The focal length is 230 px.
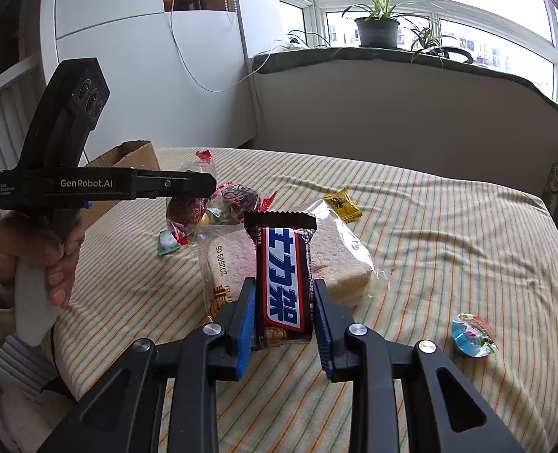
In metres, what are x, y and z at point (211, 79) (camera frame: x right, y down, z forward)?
(-0.210, -0.454, 0.601)

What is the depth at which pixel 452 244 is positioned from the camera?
0.566 feet

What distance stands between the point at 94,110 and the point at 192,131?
538 millimetres

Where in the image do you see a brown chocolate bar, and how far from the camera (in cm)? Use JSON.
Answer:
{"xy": [284, 278], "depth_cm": 10.8}

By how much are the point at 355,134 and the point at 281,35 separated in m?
0.61

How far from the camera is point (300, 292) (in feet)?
0.35

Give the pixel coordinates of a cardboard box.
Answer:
(127, 163)

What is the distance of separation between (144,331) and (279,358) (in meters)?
0.10

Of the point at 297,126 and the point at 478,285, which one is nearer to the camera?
the point at 478,285

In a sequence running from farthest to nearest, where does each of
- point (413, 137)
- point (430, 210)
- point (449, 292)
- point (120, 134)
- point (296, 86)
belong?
point (296, 86)
point (413, 137)
point (120, 134)
point (430, 210)
point (449, 292)

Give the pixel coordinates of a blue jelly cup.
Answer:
[472,334]

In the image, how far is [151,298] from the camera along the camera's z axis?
0.17 m

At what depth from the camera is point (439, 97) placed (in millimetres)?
452

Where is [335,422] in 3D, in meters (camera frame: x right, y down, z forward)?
(0.030, 0.105, 0.090)

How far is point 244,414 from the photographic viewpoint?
0.326ft

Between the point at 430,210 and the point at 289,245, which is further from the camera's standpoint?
the point at 430,210

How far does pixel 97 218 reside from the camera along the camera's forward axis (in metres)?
0.29

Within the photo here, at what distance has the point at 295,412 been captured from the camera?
0.10 m

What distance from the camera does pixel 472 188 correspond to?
0.744 ft

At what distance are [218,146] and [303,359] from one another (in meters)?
0.72

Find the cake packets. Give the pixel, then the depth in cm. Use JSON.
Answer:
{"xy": [219, 205], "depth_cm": 23.0}
